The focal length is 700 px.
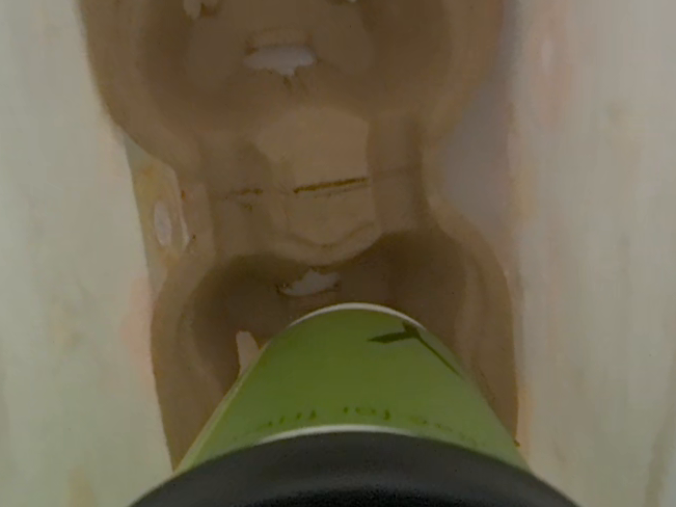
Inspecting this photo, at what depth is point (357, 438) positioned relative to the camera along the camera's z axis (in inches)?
2.98

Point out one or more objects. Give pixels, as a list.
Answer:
- coffee (343,394)

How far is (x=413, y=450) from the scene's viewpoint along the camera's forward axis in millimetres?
74

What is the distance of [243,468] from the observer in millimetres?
73

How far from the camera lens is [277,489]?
2.71 inches
